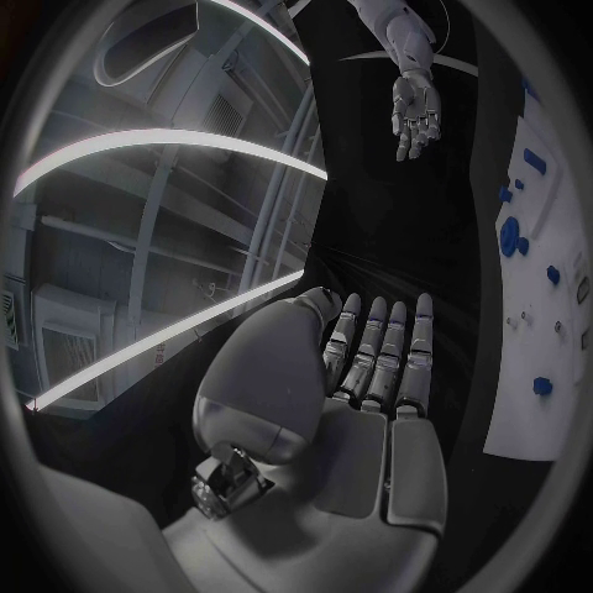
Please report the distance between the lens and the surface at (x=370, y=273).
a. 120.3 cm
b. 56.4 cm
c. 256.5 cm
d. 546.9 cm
a. 120.3 cm
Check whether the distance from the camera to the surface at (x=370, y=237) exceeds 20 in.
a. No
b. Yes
b. Yes
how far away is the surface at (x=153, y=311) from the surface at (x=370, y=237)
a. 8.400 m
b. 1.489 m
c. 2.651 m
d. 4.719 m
c. 2.651 m
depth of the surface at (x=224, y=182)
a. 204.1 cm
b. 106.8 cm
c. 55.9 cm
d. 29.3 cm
a. 204.1 cm
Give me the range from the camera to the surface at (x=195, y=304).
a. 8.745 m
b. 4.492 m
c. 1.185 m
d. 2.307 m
d. 2.307 m
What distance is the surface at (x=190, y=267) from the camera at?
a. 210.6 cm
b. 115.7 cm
a. 210.6 cm
